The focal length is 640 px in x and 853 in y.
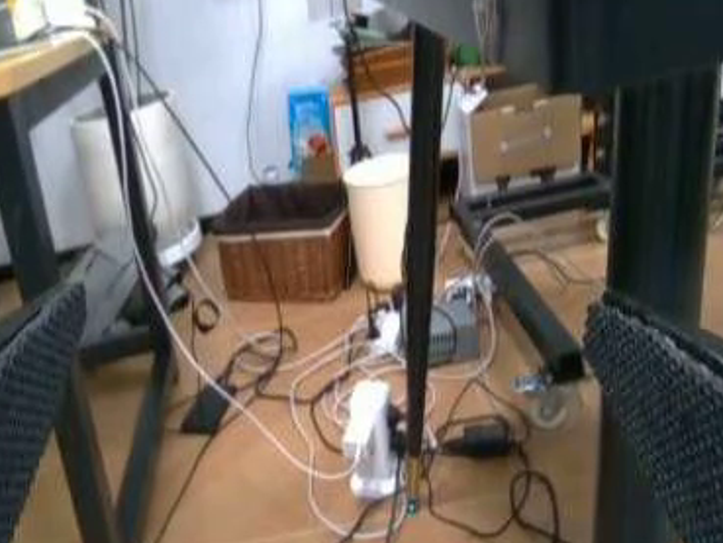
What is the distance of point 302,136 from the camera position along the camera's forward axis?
2.457m

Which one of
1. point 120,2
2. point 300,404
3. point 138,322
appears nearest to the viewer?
point 300,404

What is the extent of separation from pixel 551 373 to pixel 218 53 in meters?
1.735

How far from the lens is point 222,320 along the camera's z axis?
1.992 metres

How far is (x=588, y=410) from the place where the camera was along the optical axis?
1.397 metres

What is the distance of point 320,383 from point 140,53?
145.0cm

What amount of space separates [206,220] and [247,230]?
2.362 feet

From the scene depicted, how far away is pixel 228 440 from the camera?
1.476 m

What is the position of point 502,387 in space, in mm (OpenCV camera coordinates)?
(323, 203, 1509)

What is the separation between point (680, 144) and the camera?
331mm

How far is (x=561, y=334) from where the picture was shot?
53.03 inches

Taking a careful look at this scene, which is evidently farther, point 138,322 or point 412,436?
point 138,322

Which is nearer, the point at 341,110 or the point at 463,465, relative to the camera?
the point at 463,465

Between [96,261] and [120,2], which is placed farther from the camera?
[120,2]

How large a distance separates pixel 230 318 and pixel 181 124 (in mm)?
841

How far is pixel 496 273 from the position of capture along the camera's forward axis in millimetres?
1656

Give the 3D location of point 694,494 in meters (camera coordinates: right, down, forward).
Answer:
(0.049, 0.025, 0.098)

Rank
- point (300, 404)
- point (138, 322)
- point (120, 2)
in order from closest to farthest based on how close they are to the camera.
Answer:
point (300, 404), point (138, 322), point (120, 2)

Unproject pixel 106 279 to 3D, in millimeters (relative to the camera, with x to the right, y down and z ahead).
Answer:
(-794, 19, 1913)

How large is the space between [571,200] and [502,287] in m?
0.523

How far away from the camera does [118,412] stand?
163.8 centimetres

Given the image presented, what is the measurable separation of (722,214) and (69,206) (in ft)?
7.810

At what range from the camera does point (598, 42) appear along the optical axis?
264 millimetres
